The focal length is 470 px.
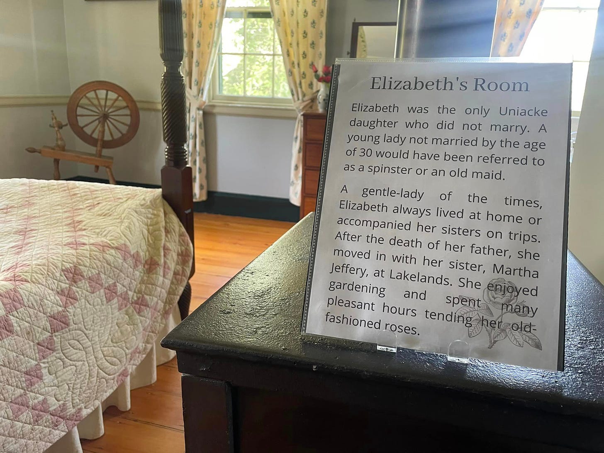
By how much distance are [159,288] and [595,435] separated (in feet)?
4.62

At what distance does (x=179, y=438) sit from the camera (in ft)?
4.93

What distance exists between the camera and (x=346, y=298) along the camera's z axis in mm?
419

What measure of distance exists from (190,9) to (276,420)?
12.3 ft

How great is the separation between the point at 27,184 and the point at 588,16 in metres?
3.30

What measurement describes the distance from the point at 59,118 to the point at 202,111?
136 centimetres

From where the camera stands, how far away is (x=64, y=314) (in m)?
1.19

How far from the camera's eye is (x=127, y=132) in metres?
3.80

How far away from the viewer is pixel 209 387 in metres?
0.46

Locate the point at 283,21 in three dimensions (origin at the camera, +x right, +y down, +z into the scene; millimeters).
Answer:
(-135, -1502, 3473)

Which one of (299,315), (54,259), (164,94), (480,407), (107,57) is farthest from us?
(107,57)

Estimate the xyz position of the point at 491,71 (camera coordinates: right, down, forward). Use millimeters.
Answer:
(157, -128, 394)

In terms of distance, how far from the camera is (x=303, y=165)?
3.28m

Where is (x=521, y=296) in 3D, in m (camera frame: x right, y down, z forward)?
(0.18, 0.06, 0.38)

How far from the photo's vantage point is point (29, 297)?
111 cm

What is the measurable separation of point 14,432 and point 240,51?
3.33 meters

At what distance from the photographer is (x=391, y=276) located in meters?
0.41

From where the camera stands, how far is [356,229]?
1.37ft

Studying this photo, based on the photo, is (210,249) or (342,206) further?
(210,249)

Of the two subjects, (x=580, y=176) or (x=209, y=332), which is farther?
(x=580, y=176)

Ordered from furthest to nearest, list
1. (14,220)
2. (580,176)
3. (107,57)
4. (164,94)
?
1. (107,57)
2. (164,94)
3. (14,220)
4. (580,176)

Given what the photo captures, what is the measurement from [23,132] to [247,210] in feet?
6.30

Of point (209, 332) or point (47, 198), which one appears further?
point (47, 198)
